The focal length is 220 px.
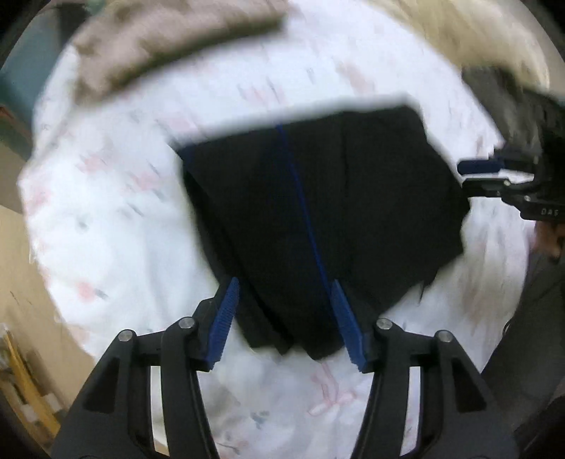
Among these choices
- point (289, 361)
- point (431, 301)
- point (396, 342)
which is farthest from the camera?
point (431, 301)

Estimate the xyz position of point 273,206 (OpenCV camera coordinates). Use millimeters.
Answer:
(-9, -18, 179)

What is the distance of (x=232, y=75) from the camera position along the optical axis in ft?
0.795

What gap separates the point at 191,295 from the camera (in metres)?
0.167

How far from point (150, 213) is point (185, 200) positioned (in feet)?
0.122

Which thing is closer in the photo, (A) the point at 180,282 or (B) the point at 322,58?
(A) the point at 180,282

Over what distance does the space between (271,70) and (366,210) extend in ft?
0.789

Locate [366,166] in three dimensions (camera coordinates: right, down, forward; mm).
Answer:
(78, -60, 193)

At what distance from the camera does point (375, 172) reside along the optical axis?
19.2cm

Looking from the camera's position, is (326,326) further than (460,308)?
No

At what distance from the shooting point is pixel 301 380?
156 millimetres

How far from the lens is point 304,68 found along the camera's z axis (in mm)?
264

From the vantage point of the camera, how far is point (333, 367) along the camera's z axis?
0.538 feet

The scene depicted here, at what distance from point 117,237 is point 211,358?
0.549ft

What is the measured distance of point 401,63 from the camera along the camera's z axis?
1.048 ft

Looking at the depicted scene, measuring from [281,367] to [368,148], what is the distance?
0.221 metres

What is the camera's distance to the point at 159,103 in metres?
0.214

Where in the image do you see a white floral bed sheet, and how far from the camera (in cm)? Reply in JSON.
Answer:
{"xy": [105, 230], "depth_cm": 16.0}
